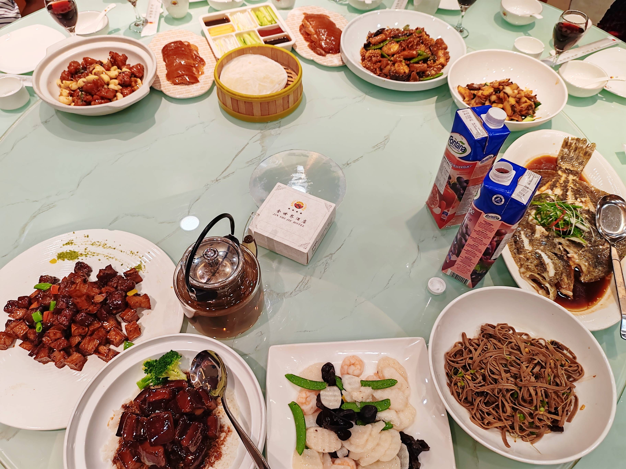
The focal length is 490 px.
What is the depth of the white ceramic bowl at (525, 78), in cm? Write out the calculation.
Edges: (452, 64), (560, 110)
True size ≈ 27.5 cm
Size in pixels = √((560 − 452)² + (110 − 64)²) = 117 px
Depth = focal length × true size / size in pixels = 490 × 27.5 / 117 = 115.2 cm
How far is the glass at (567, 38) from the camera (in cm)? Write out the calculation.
Edges: (581, 11), (551, 65)
True size ≈ 15.5 cm
Size in pixels = √((581 − 551)² + (65 − 11)²) = 62 px
Depth = focal length × true size / size in pixels = 490 × 15.5 / 62 = 122.5 cm
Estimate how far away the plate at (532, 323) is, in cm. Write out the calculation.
Edges: (430, 374), (613, 375)
True size ≈ 28.6 cm
Size in pixels = √((613 − 430)² + (375 − 374)²) = 183 px
Depth = focal length × true size / size in pixels = 490 × 28.6 / 183 = 76.6 cm
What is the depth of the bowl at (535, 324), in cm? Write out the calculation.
Edges: (430, 372), (612, 373)
True size ≈ 28.6 cm
Size in pixels = √((612 − 430)² + (373 − 372)²) = 182 px
Depth = focal length × true size / size in pixels = 490 × 28.6 / 182 = 77.0 cm
